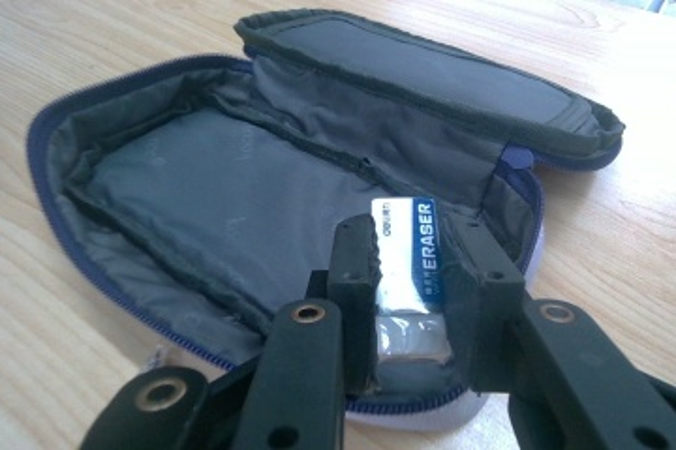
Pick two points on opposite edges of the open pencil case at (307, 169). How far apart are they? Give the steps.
Real span ~ 24.1 cm
Edges: (64, 250), (558, 87)
Span in pixels = sqrt((558 - 64)**2 + (250 - 87)**2) = 520 px
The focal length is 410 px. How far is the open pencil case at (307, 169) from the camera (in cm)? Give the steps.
Depth = focal length * real span / span in pixels = 410 * 24.1 / 520 = 19.0 cm
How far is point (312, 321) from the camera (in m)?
0.069
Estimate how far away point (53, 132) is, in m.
0.176
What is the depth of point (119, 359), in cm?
16.0
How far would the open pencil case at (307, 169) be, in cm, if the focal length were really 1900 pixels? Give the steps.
Depth = focal length * real span / span in pixels = 1900 * 24.1 / 520 = 88.1 cm
